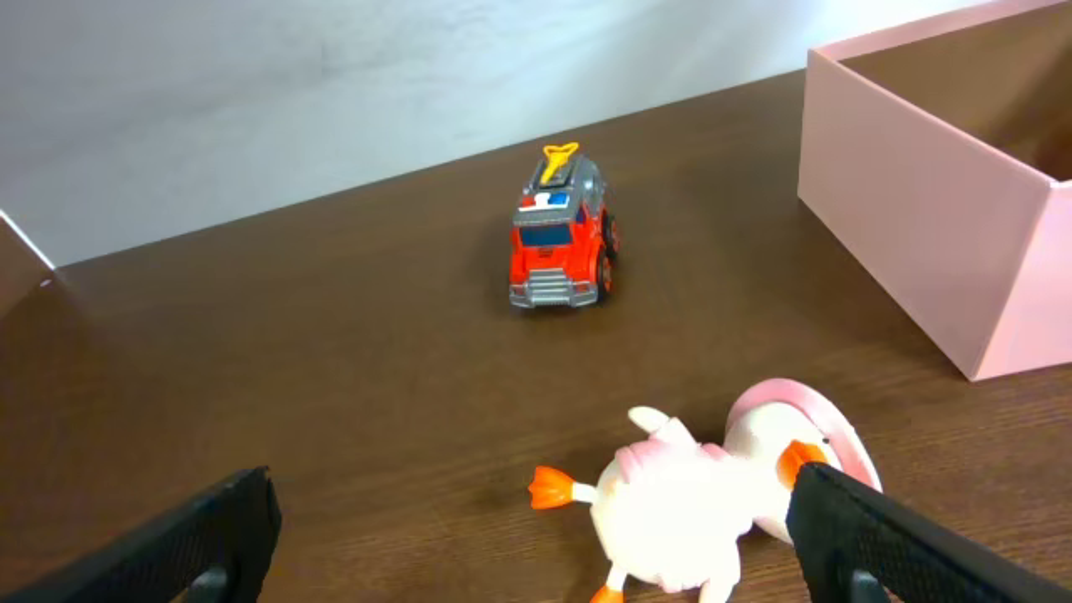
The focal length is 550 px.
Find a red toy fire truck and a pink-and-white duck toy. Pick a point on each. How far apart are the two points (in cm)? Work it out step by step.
Red toy fire truck: pixel (563, 237), depth ≈ 32.3 cm
Pink-and-white duck toy: pixel (682, 493), depth ≈ 19.2 cm
Gap across the image ≈ 11.2 cm
Depth gap = 32.3 − 19.2 = 13.1 cm
Distance = √(gap across the image² + depth gap²) = √(11.2² + 13.1²) = 17.2 cm
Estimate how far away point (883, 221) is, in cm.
28.8
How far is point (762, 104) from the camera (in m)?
0.518
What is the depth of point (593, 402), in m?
0.292
